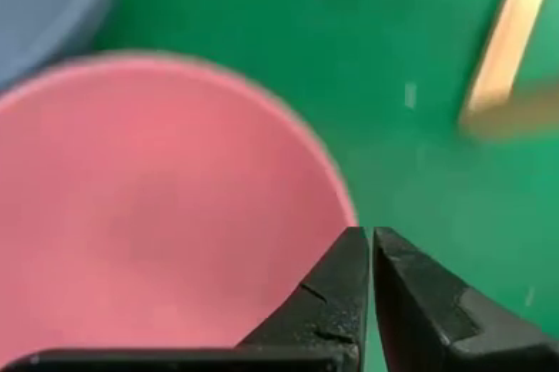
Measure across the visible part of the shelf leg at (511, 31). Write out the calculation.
Physical size ≈ 2.2 cm
Edges: (493, 25), (529, 38)
Size in the image = sqrt((529 - 493)^2 + (38 - 25)^2) = 38 px
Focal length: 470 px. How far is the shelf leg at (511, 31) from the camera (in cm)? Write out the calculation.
Distance = focal length * physical size / size in the image = 470 * 2.2 / 38 = 27.2 cm
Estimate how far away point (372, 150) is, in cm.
25.0
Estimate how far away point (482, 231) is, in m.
0.26
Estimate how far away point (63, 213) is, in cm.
20.9
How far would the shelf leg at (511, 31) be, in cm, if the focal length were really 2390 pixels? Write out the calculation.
Distance = focal length * physical size / size in the image = 2390 * 2.2 / 38 = 138.4 cm
